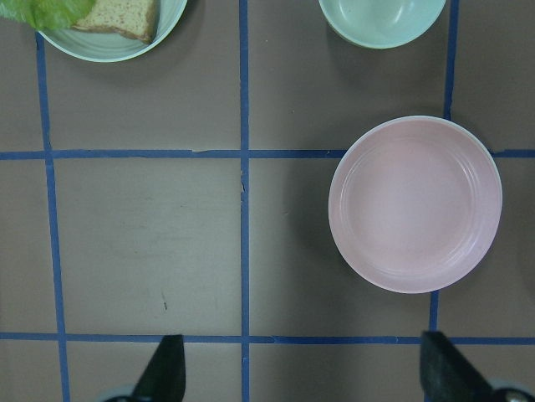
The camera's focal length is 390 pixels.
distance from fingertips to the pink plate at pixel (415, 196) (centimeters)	35.8
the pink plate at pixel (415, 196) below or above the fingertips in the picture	above
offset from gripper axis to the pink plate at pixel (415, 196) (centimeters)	right 16.2 / up 2.9
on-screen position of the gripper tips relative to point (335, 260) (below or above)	below
